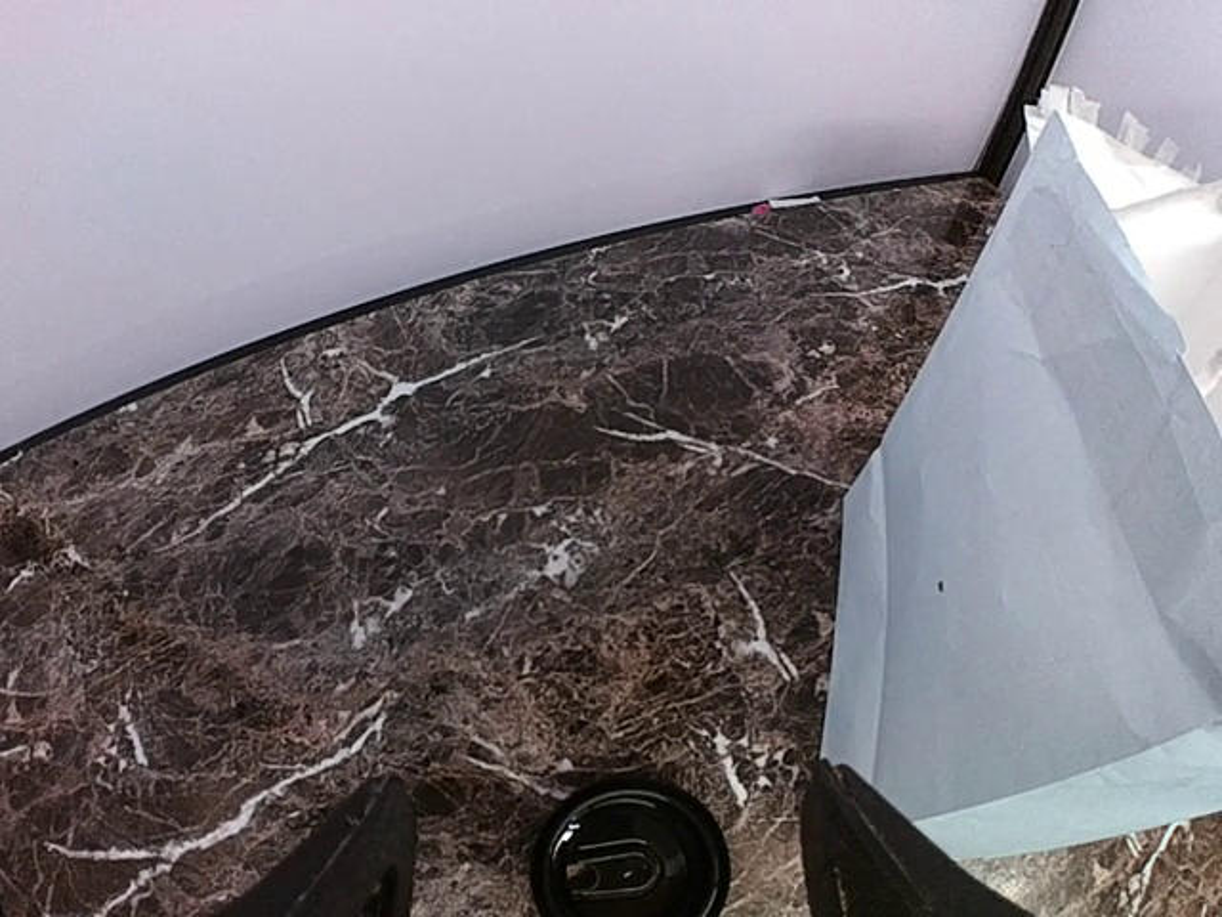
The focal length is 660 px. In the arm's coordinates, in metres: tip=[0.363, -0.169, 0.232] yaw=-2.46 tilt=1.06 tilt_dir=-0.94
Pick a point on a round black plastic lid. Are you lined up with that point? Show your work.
Round black plastic lid: at (631, 854)
Spot straight below the gripper: (570, 856)
Error right in the picture ~ 0.028 m
Error up in the picture ~ 0.001 m
Picture right, in the arm's axes = (cos(yaw), sin(yaw)) = (cos(-2.46), sin(-2.46)) = (-0.777, -0.630)
Picture up, in the arm's axes = (-sin(yaw), cos(yaw)) = (0.630, -0.777)
Move = error right * picture right + error up * picture up = 0.028 * (-0.777, -0.630) + 0.001 * (0.630, -0.777) = (-0.021, -0.018) m
Goal = tip + move = (0.363, -0.169) + (-0.021, -0.018) = (0.342, -0.187) m
Length of the move = sqrt((-0.021)**2 + (-0.018)**2) = 0.028 m
Lined up (within 0.02 m)? 0.028 >= 0.02, so no
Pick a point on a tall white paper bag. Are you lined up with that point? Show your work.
Tall white paper bag: at (1032, 535)
Spot straight below the gripper: (570, 856)
Error right in the picture ~ 0.129 m
Error up in the picture ~ 0.067 m
Picture right, in the arm's axes = (cos(yaw), sin(yaw)) = (cos(-2.46), sin(-2.46)) = (-0.777, -0.630)
Picture up, in the arm's axes = (-sin(yaw), cos(yaw)) = (0.630, -0.777)
Move = error right * picture right + error up * picture up = 0.129 * (-0.777, -0.630) + 0.067 * (0.630, -0.777) = (-0.058, -0.133) m
Goal = tip + move = (0.363, -0.169) + (-0.058, -0.133) = (0.305, -0.302) m
Length of the move = sqrt((-0.058)**2 + (-0.133)**2) = 0.145 m
Lined up (within 0.02 m)? 0.145 >= 0.02, so no
